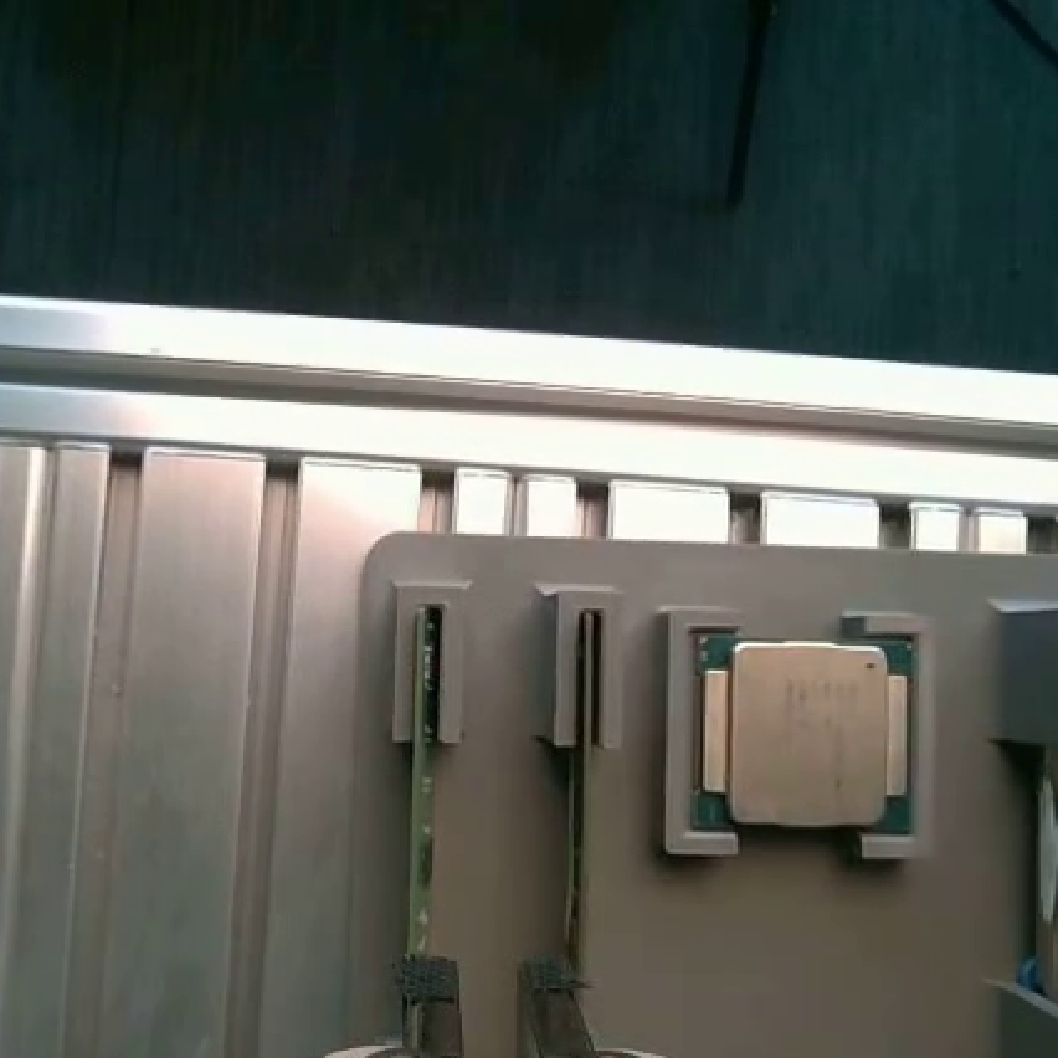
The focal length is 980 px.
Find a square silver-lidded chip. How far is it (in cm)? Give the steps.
Location: (810, 731)
Edge pixels: (808, 642), (808, 825)
Size in pixels = 825 - 642 = 183 px
Real size: about 4.3 cm
Depth = focal length * real size / size in pixels = 980 * 4.3 / 183 = 23.0 cm
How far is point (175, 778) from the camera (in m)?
0.24
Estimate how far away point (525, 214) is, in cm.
112.8
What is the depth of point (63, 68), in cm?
110.9
